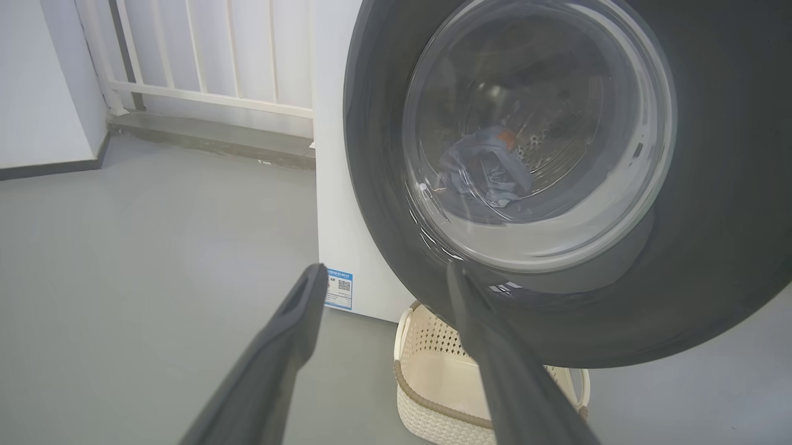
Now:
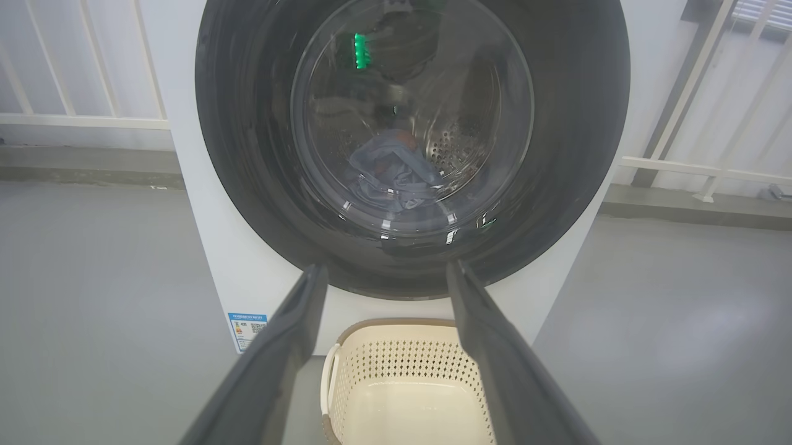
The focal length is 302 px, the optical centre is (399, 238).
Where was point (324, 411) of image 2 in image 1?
[396, 358]
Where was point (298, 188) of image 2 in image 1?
[403, 169]
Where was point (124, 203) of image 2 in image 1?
[235, 171]
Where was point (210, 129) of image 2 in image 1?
[347, 113]
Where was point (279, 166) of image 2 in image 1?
[392, 149]
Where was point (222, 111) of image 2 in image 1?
[360, 100]
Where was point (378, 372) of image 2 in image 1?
[438, 346]
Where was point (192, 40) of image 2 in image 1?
[345, 42]
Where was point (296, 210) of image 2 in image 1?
[399, 188]
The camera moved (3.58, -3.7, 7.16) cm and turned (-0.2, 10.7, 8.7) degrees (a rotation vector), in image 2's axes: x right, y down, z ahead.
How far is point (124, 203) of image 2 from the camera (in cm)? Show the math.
Match in image 1: (235, 171)
Lens distortion: too large to triangulate
Estimated depth ≈ 107.9 cm
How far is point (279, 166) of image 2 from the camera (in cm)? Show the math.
Match in image 1: (392, 149)
Lens distortion: small
Corrected for the turn = (392, 149) rotated by (0.2, -10.7, -8.7) degrees = (321, 152)
Disparity in x = 321 − 279 = 42 px
Pixels from centre = 321 − 399 = -78 px
Depth = (focal length × move right − pixels from centre × move ahead) / disparity = (302 × 3.58 − (-78) × 7.16) / 42 = (1081.16 − (-558.48)) / 42 = 1639.64 / 42 = 39.0 cm
